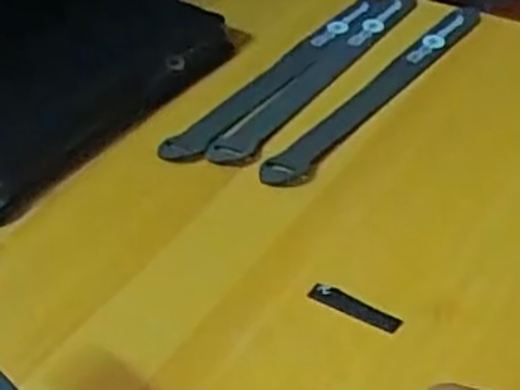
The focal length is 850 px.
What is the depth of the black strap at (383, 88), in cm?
48.3
